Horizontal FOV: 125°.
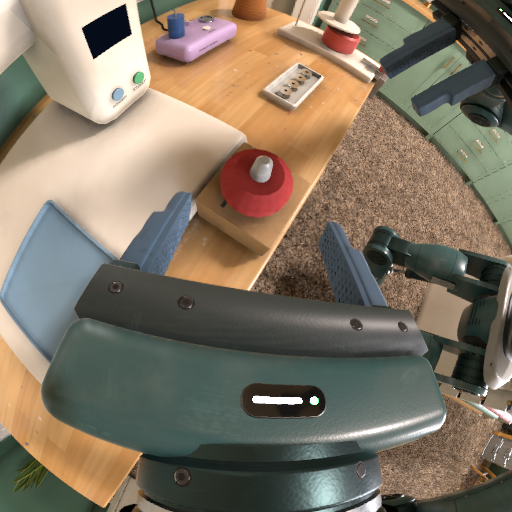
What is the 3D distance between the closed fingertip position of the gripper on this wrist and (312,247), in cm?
99.1

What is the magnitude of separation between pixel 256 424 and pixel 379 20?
193.0 centimetres

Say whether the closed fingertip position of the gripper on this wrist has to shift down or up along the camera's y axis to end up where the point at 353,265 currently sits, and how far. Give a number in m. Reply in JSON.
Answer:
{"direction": "down", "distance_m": 0.029}

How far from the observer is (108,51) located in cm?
13.3

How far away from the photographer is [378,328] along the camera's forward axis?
6.6cm

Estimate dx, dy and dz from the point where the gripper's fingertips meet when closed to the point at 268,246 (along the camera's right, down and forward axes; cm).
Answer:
(1.0, 1.5, 7.7)

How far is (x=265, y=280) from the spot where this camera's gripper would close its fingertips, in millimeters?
914

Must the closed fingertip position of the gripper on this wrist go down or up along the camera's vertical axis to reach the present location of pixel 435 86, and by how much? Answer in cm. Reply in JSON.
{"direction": "up", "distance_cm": 9.1}

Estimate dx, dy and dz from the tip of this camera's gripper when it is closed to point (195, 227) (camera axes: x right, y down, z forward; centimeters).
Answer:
(-7.3, -1.0, 11.8)

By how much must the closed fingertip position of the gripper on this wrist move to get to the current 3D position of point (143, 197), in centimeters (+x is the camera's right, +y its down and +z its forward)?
(-11.9, -3.7, 7.0)

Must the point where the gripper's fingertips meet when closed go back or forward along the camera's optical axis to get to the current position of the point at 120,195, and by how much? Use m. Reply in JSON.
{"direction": "forward", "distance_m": 0.066}

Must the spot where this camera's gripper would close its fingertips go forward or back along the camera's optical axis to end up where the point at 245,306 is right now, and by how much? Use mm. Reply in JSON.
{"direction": "back", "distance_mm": 88}

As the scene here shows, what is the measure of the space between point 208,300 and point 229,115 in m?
0.327

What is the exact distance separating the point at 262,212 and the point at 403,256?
0.594m

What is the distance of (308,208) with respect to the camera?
114.9cm

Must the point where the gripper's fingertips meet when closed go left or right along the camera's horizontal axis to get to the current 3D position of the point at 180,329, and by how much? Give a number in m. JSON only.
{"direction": "left", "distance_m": 0.020}

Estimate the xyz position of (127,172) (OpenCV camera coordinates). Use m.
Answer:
(-0.142, -0.092, 0.222)

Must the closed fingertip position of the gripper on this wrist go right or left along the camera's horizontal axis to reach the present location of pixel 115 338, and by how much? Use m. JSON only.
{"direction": "left", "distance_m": 0.034}

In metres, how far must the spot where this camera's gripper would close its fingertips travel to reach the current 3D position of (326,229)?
0.045

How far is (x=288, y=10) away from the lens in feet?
4.272
